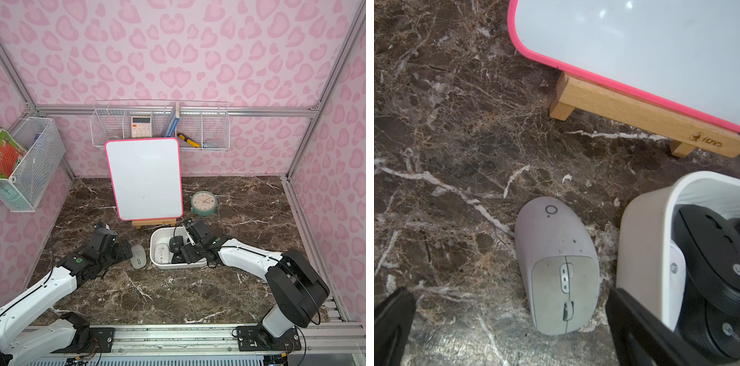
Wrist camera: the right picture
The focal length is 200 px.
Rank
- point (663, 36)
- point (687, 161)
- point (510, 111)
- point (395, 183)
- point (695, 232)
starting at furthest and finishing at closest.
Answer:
point (687, 161)
point (695, 232)
point (510, 111)
point (663, 36)
point (395, 183)

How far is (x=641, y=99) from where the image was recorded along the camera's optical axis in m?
0.206

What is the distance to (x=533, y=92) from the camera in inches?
8.73

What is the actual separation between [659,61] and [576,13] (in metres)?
0.077

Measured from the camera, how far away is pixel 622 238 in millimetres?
222

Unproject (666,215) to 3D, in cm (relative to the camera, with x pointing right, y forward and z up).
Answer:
(7.8, 17.6, -2.3)

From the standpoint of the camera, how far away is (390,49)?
0.166m

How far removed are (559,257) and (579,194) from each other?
0.254ft

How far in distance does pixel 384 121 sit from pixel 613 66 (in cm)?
20.3

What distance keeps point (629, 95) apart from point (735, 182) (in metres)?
0.110

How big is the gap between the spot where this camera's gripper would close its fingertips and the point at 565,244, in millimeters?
79

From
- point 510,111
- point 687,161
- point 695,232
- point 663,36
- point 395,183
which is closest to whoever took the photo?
point 395,183

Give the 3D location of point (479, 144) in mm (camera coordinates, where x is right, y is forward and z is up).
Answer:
(-76, 188, 35)

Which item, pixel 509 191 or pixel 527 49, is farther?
pixel 509 191

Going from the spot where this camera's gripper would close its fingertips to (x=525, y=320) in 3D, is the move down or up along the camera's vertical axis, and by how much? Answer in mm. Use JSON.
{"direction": "down", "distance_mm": 64}

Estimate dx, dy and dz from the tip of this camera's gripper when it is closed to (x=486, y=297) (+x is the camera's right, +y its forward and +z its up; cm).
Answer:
(-4.0, 7.6, -4.3)

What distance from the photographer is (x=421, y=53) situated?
0.583ft

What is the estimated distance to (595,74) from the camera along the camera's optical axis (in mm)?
185

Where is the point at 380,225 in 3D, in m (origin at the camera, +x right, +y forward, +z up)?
(-0.145, 0.141, -0.033)

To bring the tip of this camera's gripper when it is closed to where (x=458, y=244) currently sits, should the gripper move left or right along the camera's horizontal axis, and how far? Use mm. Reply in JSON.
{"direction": "left", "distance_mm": 64}

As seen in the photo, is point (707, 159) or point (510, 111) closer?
point (510, 111)

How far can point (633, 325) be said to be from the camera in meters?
0.089

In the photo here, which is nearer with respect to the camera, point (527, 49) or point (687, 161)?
point (527, 49)

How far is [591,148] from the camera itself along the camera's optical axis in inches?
9.44

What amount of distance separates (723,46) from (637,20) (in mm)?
70

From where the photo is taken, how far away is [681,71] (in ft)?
0.638
